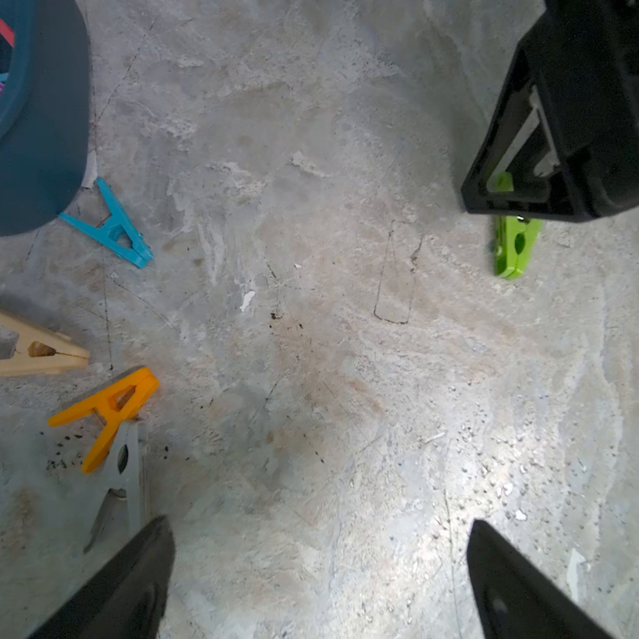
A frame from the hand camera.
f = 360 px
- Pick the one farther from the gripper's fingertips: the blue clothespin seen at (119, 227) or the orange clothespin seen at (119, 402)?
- The blue clothespin.
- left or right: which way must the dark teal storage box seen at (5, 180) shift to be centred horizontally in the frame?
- Right.
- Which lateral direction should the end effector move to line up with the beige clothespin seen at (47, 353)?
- Left.
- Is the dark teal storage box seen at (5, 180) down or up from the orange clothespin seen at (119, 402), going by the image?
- Up.
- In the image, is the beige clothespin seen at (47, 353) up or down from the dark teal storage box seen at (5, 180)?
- Down.
